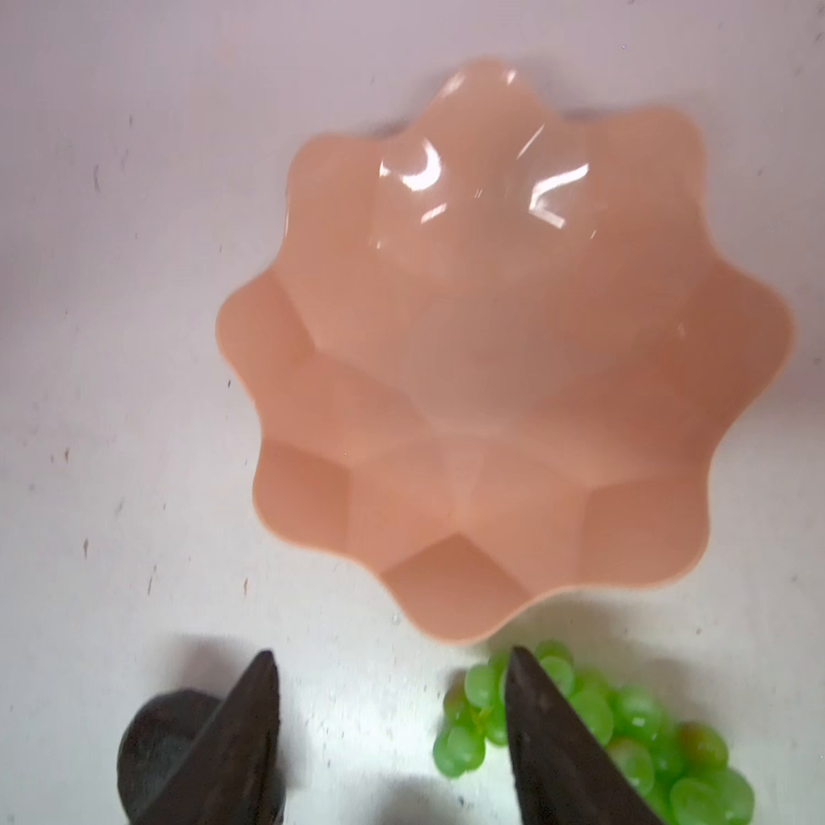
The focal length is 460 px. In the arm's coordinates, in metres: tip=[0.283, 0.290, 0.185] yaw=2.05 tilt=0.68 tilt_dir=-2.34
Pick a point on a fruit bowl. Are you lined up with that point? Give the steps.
Fruit bowl: at (499, 345)
Where the gripper would land if lowered vertically: (449, 569)
Error right in the image: about 0.029 m
Error up in the image: about 0.114 m
Image right, in the arm's axes = (cos(yaw), sin(yaw)) = (cos(2.05), sin(2.05)) = (-0.461, 0.887)
Image up, in the arm's axes = (-sin(yaw), cos(yaw)) = (-0.887, -0.461)
Move = error right * image right + error up * image up = 0.029 * (-0.461, 0.887) + 0.114 * (-0.887, -0.461) = (-0.114, -0.027) m
Goal = tip + move = (0.283, 0.290) + (-0.114, -0.027) = (0.169, 0.263) m
Distance to move = sqrt((-0.114)^2 + (-0.027)^2) = 0.117 m
Lined up (within 0.02 m)? 0.117 >= 0.02, so no
